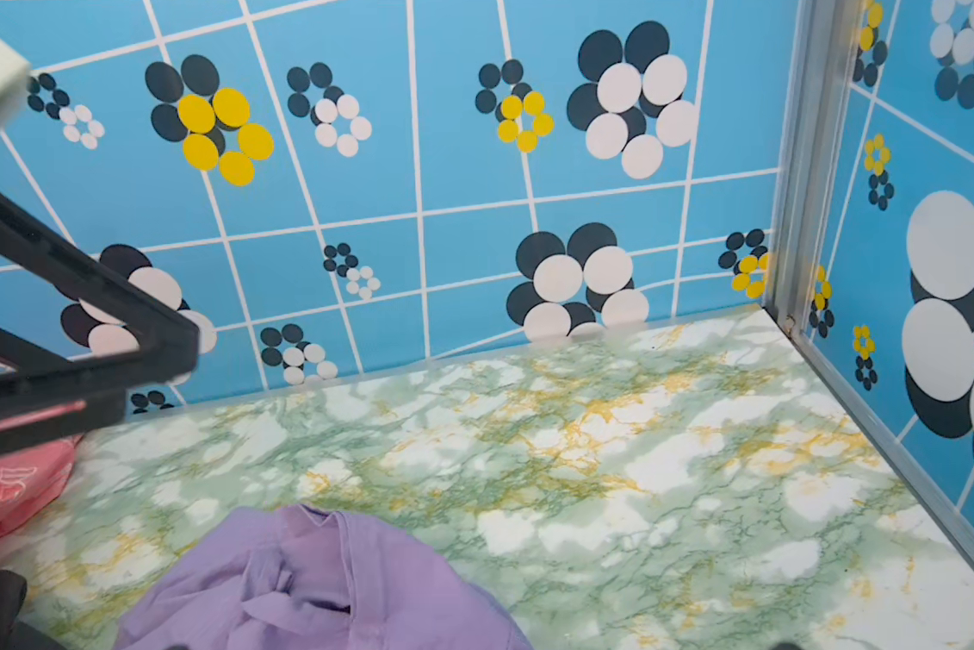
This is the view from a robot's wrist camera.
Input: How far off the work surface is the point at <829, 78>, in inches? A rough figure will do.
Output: 8 in
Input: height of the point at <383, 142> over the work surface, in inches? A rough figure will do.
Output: 9 in
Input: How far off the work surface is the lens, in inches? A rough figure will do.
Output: 15 in
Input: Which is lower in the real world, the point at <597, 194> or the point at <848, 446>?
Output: the point at <848, 446>
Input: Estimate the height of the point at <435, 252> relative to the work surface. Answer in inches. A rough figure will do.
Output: 4 in
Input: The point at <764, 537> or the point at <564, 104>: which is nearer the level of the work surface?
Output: the point at <764, 537>
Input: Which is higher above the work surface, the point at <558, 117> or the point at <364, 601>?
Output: the point at <558, 117>
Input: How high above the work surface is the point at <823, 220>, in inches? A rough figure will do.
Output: 3 in
